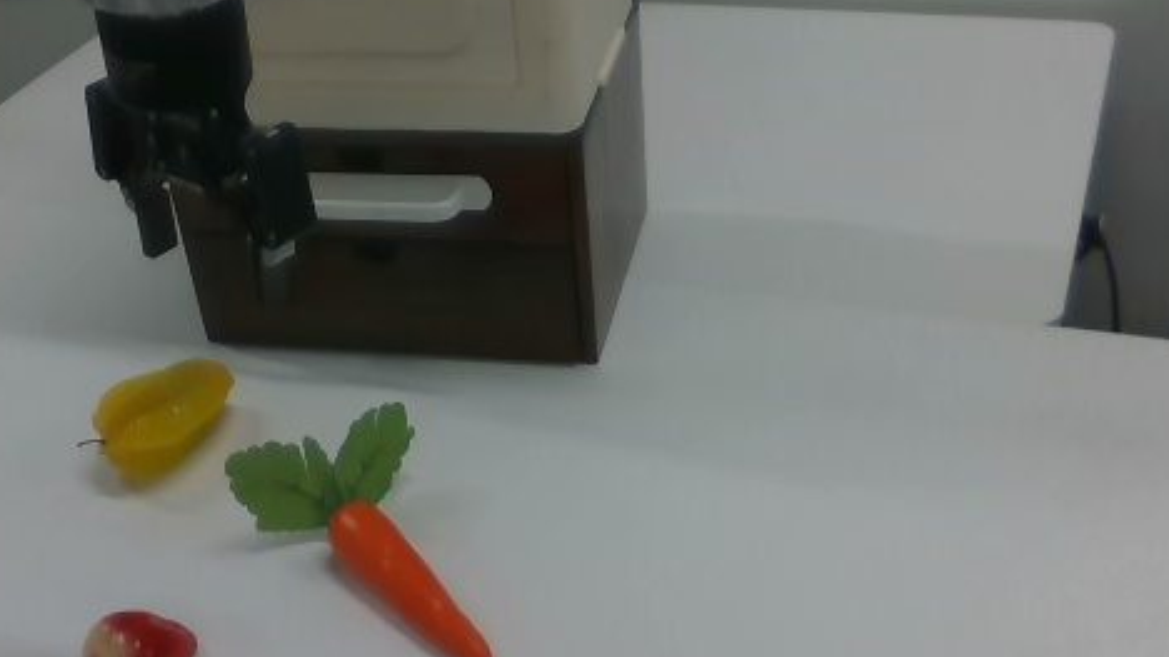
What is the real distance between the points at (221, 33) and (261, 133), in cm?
5.3
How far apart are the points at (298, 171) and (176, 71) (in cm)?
8.0
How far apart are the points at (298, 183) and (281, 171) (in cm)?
1.1
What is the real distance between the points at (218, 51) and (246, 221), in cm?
9.0
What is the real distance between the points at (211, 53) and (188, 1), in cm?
3.4
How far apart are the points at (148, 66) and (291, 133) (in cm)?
7.8
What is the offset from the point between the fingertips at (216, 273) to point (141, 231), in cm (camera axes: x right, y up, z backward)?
-4.4, 2.5, -1.2
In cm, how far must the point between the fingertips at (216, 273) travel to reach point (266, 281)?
5.3
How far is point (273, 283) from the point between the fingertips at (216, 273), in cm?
5.8
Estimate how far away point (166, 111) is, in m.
0.764
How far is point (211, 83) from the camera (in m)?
0.761
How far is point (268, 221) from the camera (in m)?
0.779
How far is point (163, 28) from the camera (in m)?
0.743
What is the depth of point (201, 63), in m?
0.754
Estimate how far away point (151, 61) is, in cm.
74.9
